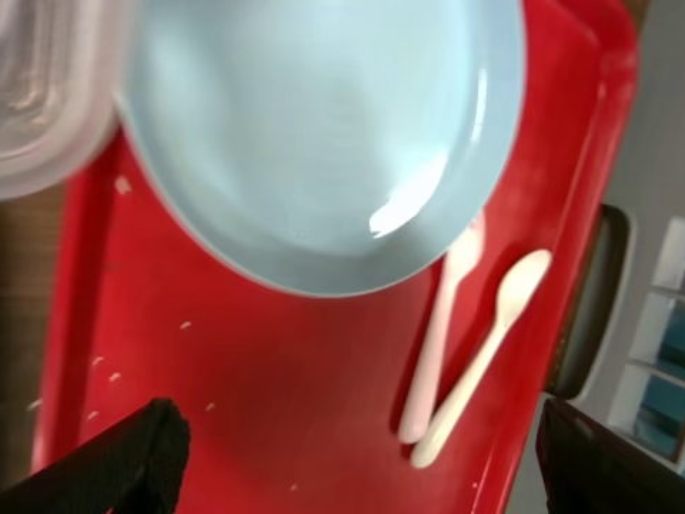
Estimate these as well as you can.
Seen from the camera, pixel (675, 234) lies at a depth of 11.3 inches.
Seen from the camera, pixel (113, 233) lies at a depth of 6.9 inches.
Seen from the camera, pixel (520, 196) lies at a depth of 11.1 inches.
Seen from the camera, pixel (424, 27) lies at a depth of 8.4 inches.
